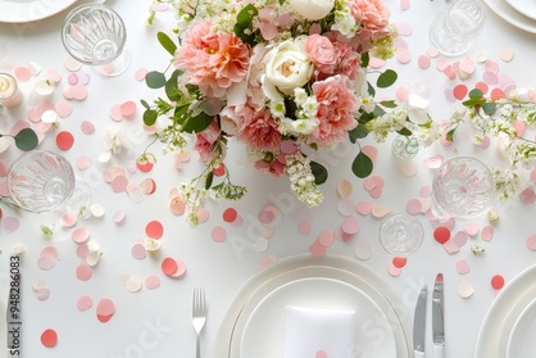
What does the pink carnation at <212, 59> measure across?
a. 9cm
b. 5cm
a. 9cm
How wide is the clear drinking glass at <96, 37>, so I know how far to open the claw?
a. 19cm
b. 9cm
b. 9cm
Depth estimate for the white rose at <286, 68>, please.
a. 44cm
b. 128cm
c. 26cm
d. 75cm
b. 128cm
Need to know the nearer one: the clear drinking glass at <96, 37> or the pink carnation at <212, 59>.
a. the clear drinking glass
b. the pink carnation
b. the pink carnation
